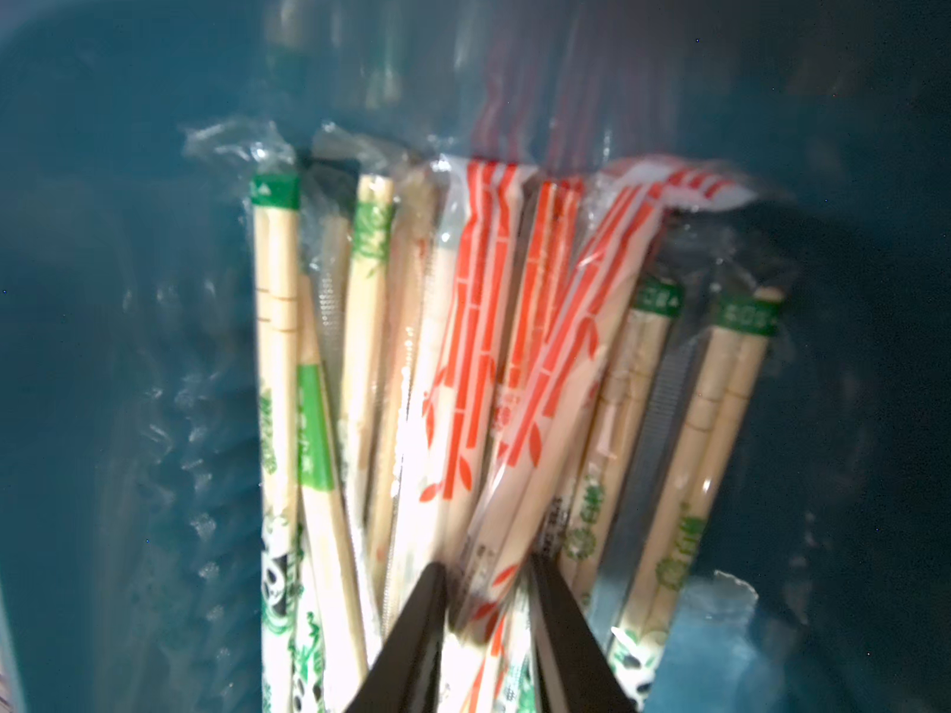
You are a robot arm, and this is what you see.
Operator: How far does the arm still need to advance before the fingertips are even with the box at pixel [97, 310], in millimetres? Return JSON.
Robot: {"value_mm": 11}
Operator: Give the lateral move that would center the gripper on the box at pixel [97, 310]. (Unit: millimetres) Return JSON. Count right as positive.
Robot: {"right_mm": -79}
Operator: How much up-down offset separates the box at pixel [97, 310] from the TCP's approach line in the tool frame, in millimetres? Return JSON. Count down as positive.
Robot: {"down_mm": -60}
